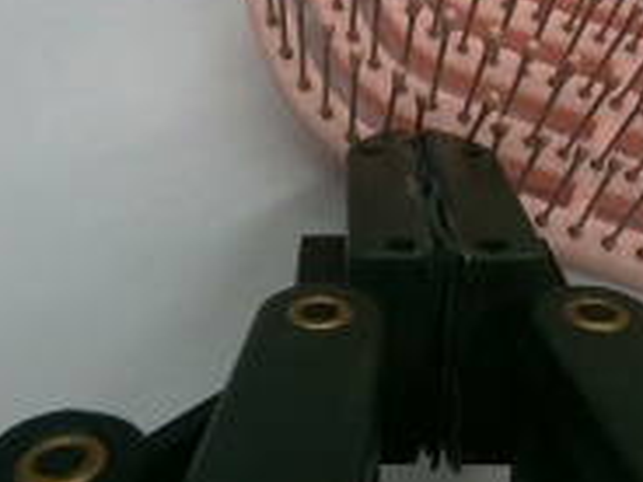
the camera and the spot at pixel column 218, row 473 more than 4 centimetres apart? yes
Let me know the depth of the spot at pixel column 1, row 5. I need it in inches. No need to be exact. The camera is 6 inches from the spot at pixel column 1, row 5.
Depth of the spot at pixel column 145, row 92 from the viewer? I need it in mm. 137 millimetres or so.
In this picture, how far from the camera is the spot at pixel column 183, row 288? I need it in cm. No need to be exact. About 12 centimetres.
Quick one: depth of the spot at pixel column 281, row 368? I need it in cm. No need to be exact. Maybe 7 centimetres.
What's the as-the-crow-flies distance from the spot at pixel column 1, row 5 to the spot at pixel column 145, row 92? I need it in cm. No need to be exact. Close to 3 centimetres.
